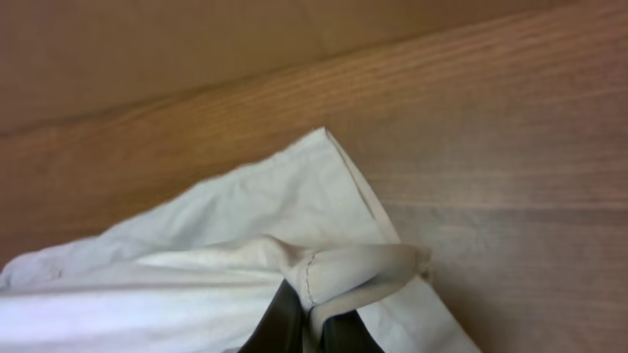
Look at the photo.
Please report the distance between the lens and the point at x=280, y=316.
About 0.066 meters
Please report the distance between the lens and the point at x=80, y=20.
About 0.280 meters
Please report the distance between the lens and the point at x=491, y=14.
About 0.263 meters
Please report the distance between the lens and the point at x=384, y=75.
About 0.290 meters
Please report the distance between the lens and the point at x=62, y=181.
About 0.426 meters
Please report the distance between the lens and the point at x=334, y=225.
About 0.260 meters
